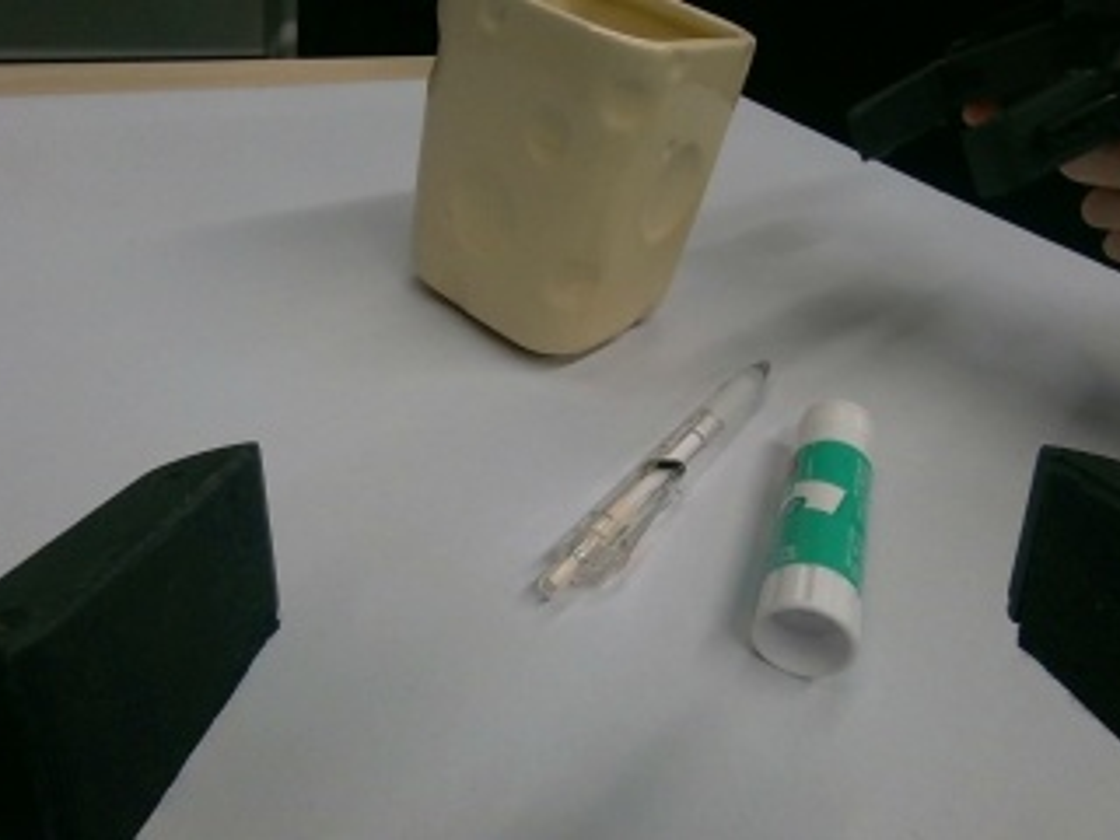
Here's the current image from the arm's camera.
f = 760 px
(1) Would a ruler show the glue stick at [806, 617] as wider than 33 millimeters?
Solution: no
